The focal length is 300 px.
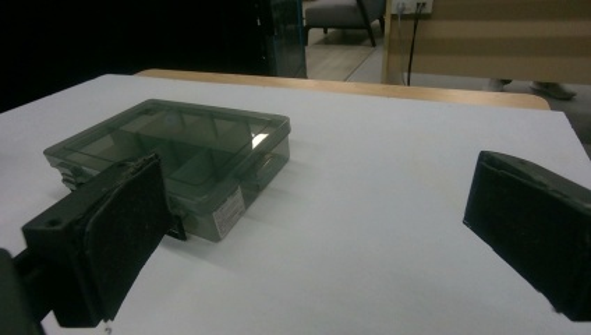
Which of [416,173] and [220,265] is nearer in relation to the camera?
[220,265]

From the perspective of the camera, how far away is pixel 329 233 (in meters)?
0.23

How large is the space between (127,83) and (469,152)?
595 mm

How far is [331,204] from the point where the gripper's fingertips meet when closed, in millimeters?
150

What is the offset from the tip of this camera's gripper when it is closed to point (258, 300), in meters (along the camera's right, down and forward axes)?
(-0.032, 0.077, 0.077)

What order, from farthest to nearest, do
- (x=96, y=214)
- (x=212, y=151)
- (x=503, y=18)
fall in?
(x=503, y=18) > (x=212, y=151) > (x=96, y=214)

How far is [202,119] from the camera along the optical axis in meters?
0.32

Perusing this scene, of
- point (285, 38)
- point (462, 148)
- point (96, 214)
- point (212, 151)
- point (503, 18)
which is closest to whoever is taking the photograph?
point (96, 214)

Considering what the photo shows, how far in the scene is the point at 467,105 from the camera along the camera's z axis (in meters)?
0.38

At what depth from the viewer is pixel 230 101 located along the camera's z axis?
468 millimetres

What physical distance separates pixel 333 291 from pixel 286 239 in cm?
5.6

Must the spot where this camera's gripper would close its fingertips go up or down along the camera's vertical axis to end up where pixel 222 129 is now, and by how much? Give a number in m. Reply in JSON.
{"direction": "up", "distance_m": 0.045}

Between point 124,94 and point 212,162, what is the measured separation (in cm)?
39.5

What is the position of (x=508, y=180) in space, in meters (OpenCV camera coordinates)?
(0.052, 0.003, 0.073)

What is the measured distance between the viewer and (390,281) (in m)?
0.19

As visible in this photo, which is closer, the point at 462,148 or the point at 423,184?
the point at 423,184

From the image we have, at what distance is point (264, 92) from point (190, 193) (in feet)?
1.00

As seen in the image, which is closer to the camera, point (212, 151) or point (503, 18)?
point (212, 151)

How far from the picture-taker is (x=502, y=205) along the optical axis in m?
0.07

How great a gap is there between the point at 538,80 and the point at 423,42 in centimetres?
50.5

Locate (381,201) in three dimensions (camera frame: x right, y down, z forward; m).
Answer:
(0.072, 0.029, 0.254)

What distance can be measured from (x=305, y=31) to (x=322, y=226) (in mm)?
3677

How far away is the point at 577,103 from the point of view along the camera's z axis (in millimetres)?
1769

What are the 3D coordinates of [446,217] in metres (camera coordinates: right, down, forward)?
(0.116, 0.038, 0.231)

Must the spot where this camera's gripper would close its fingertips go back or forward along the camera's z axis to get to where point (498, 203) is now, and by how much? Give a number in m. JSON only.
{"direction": "back", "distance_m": 0.036}

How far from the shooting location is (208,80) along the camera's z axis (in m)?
0.62

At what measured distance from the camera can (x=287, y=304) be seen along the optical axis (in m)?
0.18
